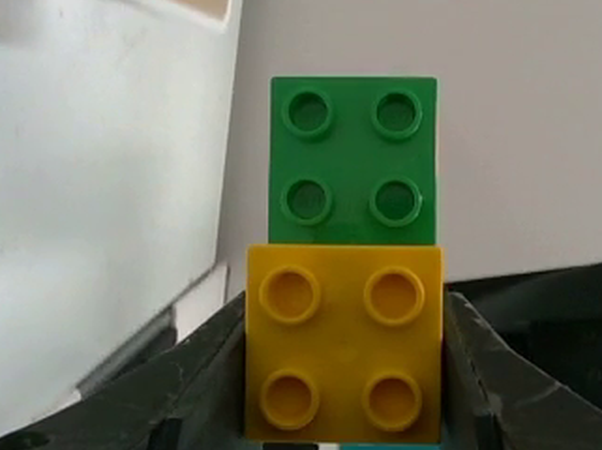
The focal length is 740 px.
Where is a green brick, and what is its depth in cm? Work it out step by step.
Position in the image: (353, 137)
Edge pixels: (270, 161), (434, 161)
Size in the image = 434 - 270 = 164 px
Actual size: about 3.0 cm
Depth = focal length * actual size / size in the image = 740 * 3.0 / 164 = 13.5 cm
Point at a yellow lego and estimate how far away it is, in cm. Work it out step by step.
Position in the image: (344, 317)
Edge pixels: (342, 440), (345, 245)
Size in the image = sqrt((345 - 342)^2 + (440 - 245)^2) = 195 px
Actual size: about 3.2 cm
Depth = focal length * actual size / size in the image = 740 * 3.2 / 195 = 12.1 cm
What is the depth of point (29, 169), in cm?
38.1
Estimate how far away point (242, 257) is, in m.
0.86
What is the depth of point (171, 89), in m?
0.59
